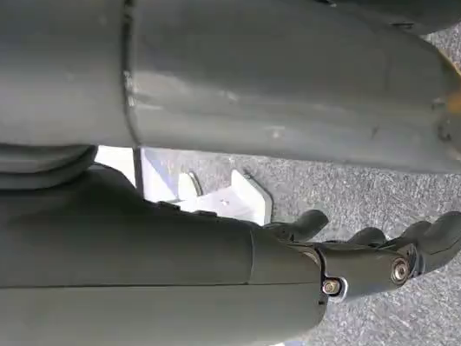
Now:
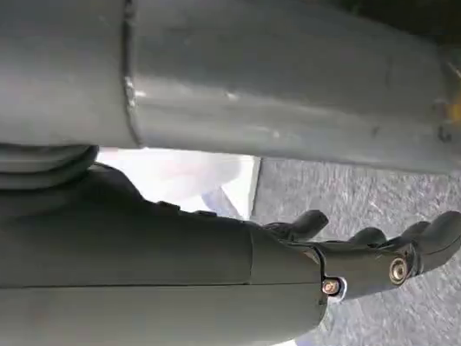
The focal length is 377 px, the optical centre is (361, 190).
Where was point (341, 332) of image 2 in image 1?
out of view
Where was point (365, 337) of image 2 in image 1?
out of view
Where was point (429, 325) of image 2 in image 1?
out of view
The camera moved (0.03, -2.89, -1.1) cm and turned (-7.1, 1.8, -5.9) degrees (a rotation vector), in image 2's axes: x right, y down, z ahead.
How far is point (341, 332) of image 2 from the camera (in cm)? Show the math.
Same point in image 1: out of view, so can't triangulate
Estimated depth ≈ 102.2 cm
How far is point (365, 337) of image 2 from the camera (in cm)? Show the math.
Same point in image 1: out of view, so can't triangulate
Estimated depth ≈ 94.6 cm
